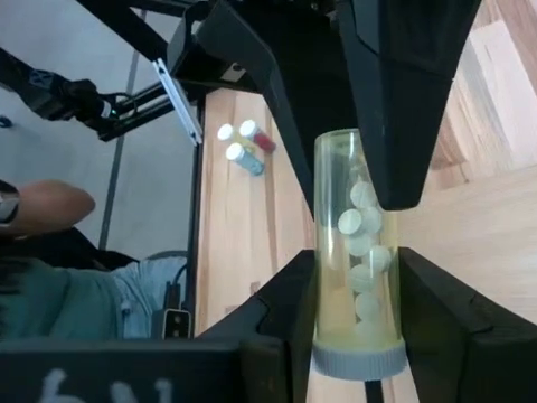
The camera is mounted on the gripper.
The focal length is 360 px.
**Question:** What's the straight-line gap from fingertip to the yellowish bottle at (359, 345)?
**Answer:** 2.7cm

